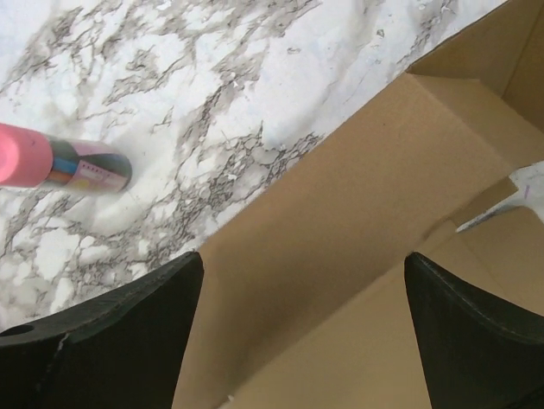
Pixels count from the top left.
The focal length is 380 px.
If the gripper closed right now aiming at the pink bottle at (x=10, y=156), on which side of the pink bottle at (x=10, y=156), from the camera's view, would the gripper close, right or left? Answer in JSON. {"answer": "right"}
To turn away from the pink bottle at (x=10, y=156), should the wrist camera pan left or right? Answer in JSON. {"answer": "right"}
